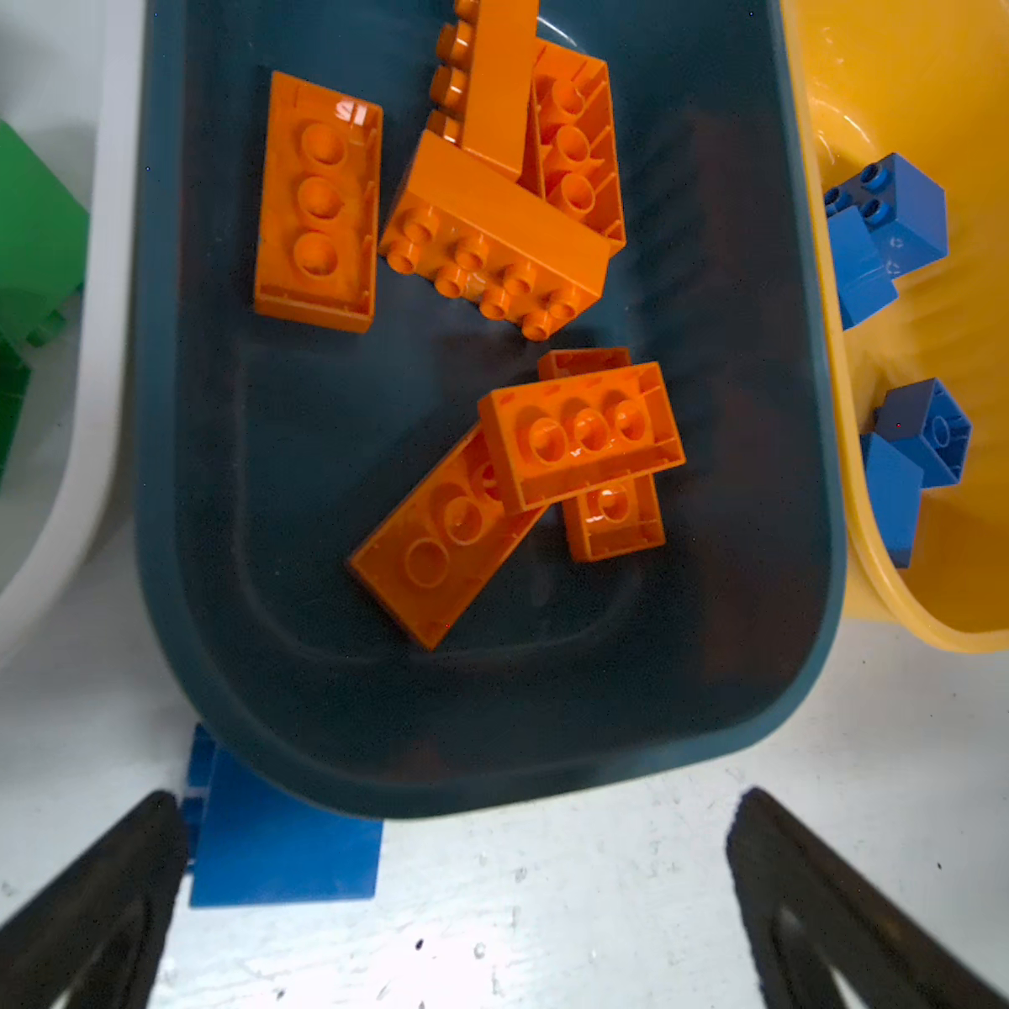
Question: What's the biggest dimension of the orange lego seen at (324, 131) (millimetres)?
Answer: I'd put the orange lego seen at (324, 131) at 66 millimetres.

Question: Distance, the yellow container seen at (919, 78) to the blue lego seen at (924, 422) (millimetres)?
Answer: 151 millimetres

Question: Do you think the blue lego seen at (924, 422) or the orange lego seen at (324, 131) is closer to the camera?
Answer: I'd say the orange lego.

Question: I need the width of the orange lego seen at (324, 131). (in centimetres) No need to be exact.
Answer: About 3 centimetres, judging by the image.

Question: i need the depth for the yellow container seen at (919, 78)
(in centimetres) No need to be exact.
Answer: Estimated at 26 centimetres.

